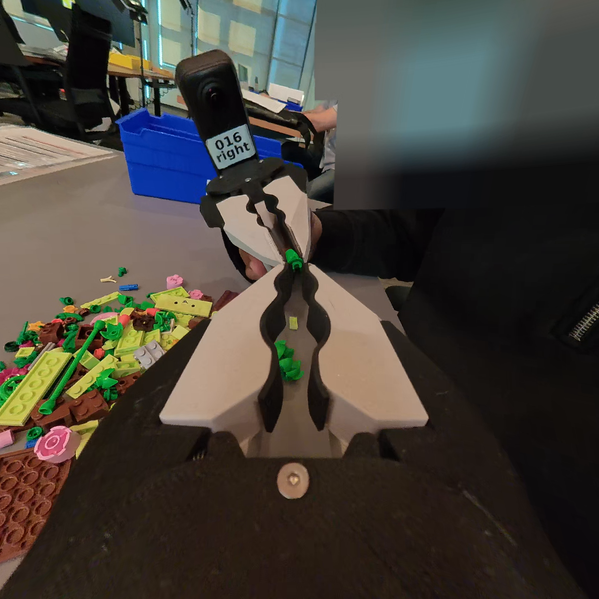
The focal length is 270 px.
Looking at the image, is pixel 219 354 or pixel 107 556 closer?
pixel 107 556

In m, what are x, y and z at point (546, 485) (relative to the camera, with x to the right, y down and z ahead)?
(0.149, 0.112, 0.170)

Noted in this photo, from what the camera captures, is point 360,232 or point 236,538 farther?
point 360,232

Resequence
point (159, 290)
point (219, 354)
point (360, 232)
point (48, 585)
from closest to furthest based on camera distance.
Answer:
point (48, 585) < point (219, 354) < point (159, 290) < point (360, 232)

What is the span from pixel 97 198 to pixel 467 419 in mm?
512

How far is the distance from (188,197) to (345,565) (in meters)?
0.52

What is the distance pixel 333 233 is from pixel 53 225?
342 millimetres

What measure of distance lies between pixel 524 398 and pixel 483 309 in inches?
3.12

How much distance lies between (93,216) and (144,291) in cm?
17.8

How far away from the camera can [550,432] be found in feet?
0.58

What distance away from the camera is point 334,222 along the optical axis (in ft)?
1.21

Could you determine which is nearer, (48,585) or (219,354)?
(48,585)

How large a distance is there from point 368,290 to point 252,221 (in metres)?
0.25

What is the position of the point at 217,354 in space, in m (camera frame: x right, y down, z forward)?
(-0.024, 0.016, 0.081)

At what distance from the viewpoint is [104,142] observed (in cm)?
199.6

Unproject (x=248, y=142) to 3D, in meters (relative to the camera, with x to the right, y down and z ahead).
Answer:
(-0.046, -0.145, 0.246)

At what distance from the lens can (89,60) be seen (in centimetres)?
161.0

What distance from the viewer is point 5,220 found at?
308mm

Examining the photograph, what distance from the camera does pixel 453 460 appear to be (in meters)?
0.06

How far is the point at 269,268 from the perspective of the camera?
20.5cm

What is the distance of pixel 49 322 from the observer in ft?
0.72

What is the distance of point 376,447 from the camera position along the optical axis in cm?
6.0

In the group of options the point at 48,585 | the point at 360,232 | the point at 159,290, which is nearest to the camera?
the point at 48,585
